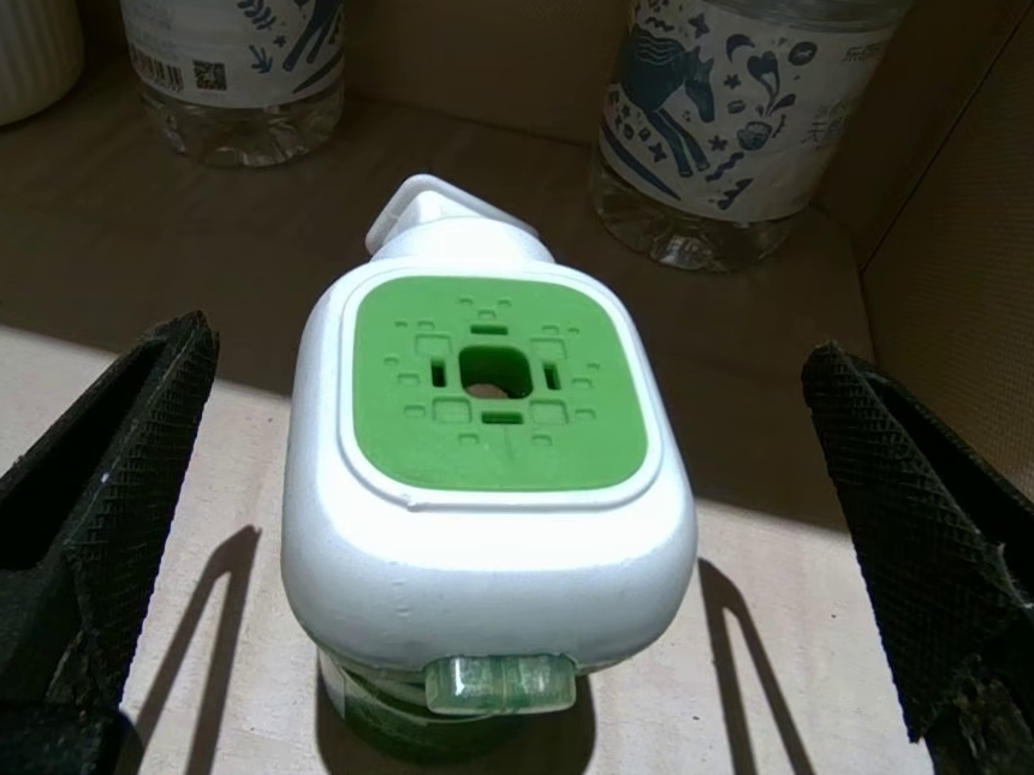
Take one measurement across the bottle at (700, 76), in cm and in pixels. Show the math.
Physical span ≈ 6.3 cm
Endpoints: (618, 53), (846, 118)
Span in the image = √((846 - 618)² + (118 - 53)²) = 237 px
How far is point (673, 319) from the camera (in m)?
0.225
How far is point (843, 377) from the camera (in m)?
0.107
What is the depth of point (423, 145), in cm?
27.5
